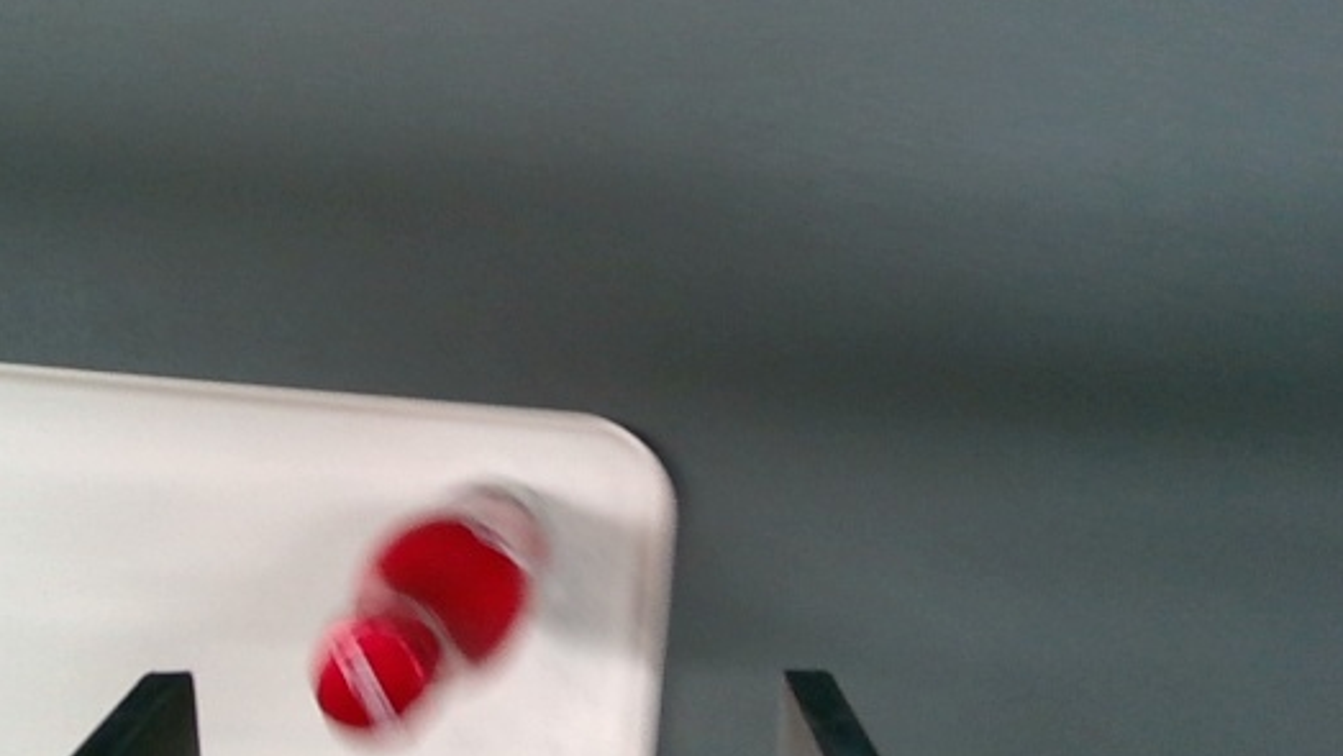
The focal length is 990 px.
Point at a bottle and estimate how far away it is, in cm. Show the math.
Position in the image: (444, 593)
Endpoints: (382, 546), (465, 664)
Size in pixels = √((465 - 382)² + (664 - 546)²) = 144 px
Actual size ≈ 4.5 cm
Depth = focal length × actual size / size in pixels = 990 × 4.5 / 144 = 30.9 cm
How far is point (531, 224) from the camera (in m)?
0.409
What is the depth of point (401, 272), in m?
0.412
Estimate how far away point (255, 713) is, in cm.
41.0
